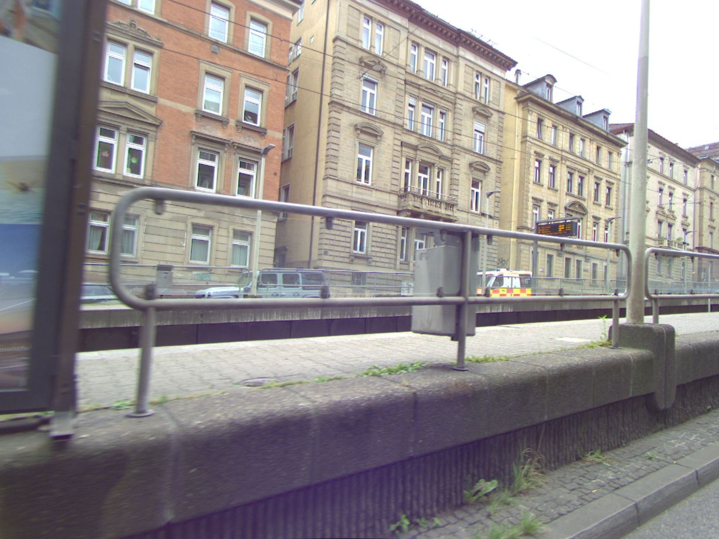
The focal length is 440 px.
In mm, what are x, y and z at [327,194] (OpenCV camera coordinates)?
(-1739, -3894, 24030)

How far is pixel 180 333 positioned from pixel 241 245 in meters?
12.0

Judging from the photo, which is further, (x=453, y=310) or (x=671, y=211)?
(x=671, y=211)

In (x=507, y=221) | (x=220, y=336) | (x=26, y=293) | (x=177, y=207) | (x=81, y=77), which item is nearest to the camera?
(x=26, y=293)

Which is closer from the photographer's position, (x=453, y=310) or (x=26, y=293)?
(x=26, y=293)

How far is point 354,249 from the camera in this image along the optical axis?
81.0 ft

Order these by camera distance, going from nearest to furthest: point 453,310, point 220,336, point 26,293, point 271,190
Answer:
point 26,293
point 453,310
point 220,336
point 271,190

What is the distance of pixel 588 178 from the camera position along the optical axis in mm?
39503

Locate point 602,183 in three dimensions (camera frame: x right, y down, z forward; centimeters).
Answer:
(2213, -754, 4110)

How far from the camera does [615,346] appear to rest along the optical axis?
3.93 meters

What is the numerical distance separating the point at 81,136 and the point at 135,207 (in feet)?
1.02

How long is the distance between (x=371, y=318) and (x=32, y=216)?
38.5 feet

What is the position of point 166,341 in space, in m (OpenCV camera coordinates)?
(-4.31, 1.54, 9.73)

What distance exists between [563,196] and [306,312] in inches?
1290

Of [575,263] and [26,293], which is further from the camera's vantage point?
[575,263]

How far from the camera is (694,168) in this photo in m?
54.9

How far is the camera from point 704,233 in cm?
5506

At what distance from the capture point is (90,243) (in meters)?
1.67

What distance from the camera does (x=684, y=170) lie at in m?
52.0

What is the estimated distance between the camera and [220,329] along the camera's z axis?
10.4m

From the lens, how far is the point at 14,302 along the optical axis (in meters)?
1.55

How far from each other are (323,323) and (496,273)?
1477 centimetres

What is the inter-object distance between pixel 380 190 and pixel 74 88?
24960 millimetres
